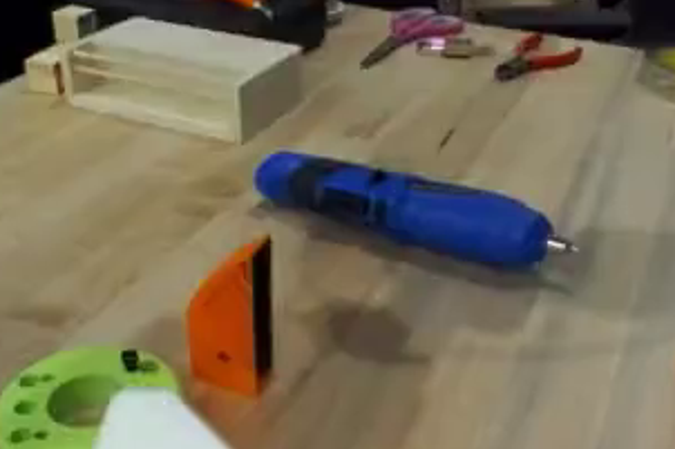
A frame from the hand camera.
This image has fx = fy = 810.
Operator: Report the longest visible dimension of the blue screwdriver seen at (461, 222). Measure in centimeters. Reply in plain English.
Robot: Based on the photo, the length of the blue screwdriver seen at (461, 222) is estimated at 22.2 centimeters.
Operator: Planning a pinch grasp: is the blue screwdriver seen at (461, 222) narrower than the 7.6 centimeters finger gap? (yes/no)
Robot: yes
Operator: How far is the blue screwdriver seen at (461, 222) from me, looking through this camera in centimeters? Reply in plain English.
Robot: The blue screwdriver seen at (461, 222) lies at roughly 50.8 centimeters from the camera.
